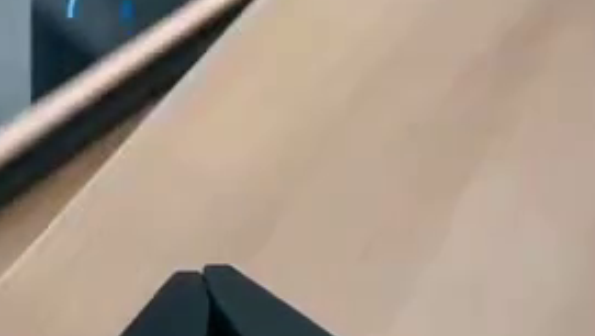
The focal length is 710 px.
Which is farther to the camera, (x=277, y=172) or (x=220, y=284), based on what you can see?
(x=277, y=172)

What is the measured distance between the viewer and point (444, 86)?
336 mm

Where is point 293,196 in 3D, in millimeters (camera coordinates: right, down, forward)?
(-3, 11, 286)

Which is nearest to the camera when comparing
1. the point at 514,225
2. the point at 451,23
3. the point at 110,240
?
the point at 110,240

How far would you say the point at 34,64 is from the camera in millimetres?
891

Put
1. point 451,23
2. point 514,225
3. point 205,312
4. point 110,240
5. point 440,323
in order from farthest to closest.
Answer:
point 451,23, point 514,225, point 440,323, point 110,240, point 205,312

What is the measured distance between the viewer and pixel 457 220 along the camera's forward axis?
12.15 inches

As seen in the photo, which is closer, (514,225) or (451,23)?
(514,225)

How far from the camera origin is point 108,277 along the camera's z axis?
9.68 inches

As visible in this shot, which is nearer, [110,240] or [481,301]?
[110,240]

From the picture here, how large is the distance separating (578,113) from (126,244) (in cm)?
22.2

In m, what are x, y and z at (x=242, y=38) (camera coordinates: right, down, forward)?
(-0.025, -0.056, 0.312)

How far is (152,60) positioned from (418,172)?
0.214m

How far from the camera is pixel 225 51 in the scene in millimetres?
306

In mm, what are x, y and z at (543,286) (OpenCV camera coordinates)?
(96, 48, 313)

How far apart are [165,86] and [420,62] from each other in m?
0.178

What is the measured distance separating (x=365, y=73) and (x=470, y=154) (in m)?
0.056

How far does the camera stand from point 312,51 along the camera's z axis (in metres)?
0.322

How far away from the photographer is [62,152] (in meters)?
0.403

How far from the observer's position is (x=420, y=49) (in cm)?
34.2

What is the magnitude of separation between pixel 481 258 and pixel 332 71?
0.098 metres

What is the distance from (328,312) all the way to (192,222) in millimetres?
60

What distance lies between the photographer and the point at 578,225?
33.4cm
